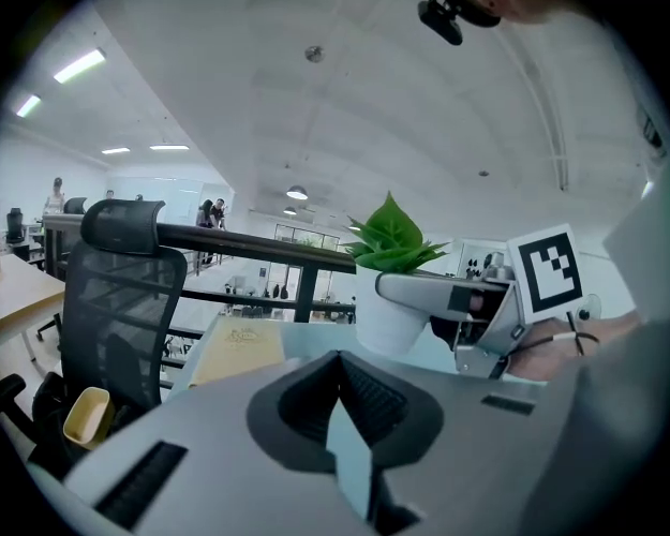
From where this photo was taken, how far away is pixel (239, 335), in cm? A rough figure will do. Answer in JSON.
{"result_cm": 30}

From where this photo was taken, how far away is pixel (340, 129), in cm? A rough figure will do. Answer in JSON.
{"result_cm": 276}

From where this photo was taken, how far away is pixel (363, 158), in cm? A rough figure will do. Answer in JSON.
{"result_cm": 358}

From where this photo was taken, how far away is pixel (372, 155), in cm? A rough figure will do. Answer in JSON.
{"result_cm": 344}

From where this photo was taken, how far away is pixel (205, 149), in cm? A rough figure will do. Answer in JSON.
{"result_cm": 173}

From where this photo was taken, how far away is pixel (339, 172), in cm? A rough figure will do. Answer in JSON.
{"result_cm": 433}

